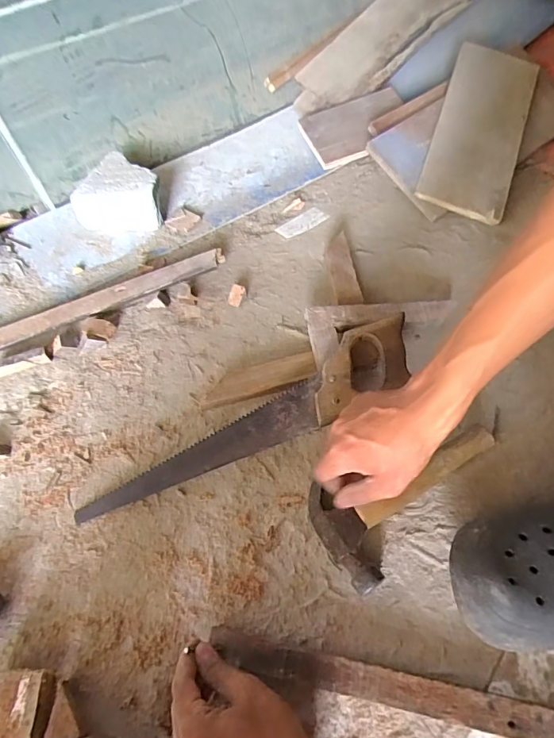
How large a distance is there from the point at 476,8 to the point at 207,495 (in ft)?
3.624

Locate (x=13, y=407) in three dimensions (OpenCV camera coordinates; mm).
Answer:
(-343, 50, 578)

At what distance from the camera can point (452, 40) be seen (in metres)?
0.933

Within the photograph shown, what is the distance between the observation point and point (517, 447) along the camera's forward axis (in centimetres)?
50.7

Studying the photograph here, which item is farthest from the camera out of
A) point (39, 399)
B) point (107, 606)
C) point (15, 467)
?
point (39, 399)

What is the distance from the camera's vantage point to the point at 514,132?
2.540 ft

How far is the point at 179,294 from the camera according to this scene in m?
0.653

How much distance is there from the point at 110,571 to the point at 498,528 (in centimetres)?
38.5

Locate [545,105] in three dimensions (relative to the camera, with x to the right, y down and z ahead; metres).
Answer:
(0.496, -0.487, 0.817)

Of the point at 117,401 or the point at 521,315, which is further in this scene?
the point at 117,401

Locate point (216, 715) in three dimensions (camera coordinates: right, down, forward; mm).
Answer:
(-43, 247, 316)

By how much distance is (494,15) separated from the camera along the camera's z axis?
0.912 metres

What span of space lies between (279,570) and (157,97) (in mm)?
817

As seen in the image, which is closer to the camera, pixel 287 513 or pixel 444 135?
pixel 287 513

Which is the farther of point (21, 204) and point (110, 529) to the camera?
point (21, 204)

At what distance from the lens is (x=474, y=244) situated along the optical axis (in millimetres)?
692

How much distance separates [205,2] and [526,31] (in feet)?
2.140

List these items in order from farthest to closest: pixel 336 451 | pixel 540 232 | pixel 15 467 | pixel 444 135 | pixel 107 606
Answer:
pixel 444 135, pixel 15 467, pixel 107 606, pixel 336 451, pixel 540 232

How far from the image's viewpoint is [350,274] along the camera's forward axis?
631 millimetres

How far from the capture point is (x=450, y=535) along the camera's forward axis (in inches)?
18.02

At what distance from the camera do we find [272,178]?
0.806m

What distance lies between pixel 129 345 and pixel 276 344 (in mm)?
208

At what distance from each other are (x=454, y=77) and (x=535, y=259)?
25.34 inches
